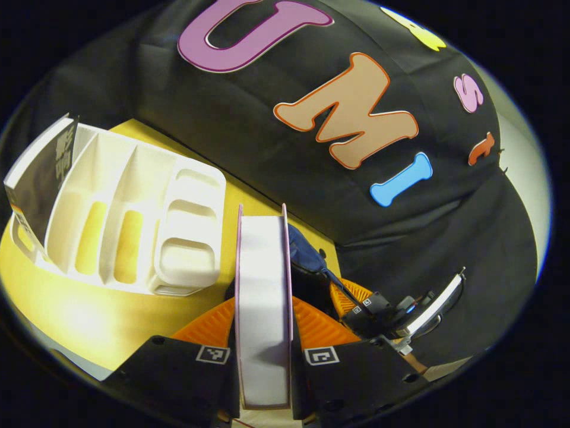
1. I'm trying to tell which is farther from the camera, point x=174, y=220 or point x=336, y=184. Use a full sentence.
Checking point x=174, y=220 against point x=336, y=184, the farther from the camera turns out to be point x=336, y=184.
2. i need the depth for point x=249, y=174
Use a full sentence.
From where the picture was taken, point x=249, y=174 is about 60.6 centimeters away.
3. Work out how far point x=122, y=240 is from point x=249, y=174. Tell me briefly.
Point x=122, y=240 and point x=249, y=174 are 44.4 centimeters apart.
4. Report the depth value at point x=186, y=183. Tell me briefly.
Looking through the camera, point x=186, y=183 is about 29.2 centimeters away.
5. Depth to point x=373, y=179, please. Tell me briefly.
The range from the camera to point x=373, y=179 is 60.5 centimeters.
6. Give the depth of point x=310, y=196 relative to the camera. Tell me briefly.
The photo places point x=310, y=196 at a depth of 69.4 centimeters.
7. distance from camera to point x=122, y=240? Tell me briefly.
Point x=122, y=240 sits 26.0 centimeters from the camera.
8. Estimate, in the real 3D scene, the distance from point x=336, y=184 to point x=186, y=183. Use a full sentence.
Point x=186, y=183 lies at a distance from point x=336, y=184 of about 48.9 centimeters.
